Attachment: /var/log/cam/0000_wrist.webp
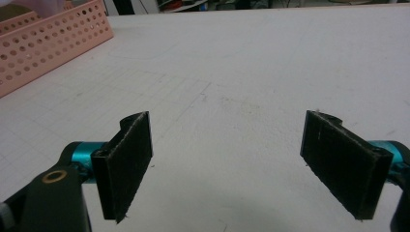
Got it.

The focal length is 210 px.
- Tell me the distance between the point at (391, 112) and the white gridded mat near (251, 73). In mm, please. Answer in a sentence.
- It comes to 138mm.
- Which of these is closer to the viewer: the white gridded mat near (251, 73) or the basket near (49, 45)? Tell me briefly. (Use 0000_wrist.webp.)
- Looks like the white gridded mat.
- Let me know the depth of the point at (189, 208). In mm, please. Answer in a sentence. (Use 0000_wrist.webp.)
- It's roughly 145mm from the lens.
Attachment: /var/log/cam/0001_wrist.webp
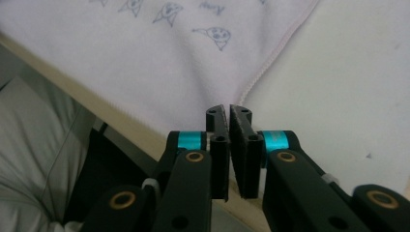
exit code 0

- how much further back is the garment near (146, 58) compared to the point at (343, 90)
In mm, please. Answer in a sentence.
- The garment near (146, 58) is 33mm farther back.
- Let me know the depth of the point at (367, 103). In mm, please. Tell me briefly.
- 119mm from the camera.
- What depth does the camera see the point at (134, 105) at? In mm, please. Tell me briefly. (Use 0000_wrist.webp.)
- Looks like 254mm.
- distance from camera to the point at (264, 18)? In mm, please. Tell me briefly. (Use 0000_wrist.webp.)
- Around 385mm.
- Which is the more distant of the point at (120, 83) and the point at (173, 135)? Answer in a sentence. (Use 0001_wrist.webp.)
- The point at (120, 83) is the more distant one.
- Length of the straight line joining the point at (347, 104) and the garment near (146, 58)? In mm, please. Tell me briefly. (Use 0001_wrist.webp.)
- About 137mm, straight-line.
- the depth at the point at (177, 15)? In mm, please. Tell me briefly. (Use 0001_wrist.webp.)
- Estimated at 165mm.
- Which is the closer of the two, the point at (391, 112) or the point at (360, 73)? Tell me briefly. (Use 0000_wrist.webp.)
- Going with the point at (391, 112).
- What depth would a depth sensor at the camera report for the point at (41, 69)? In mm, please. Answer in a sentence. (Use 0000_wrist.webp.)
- Its depth is about 393mm.
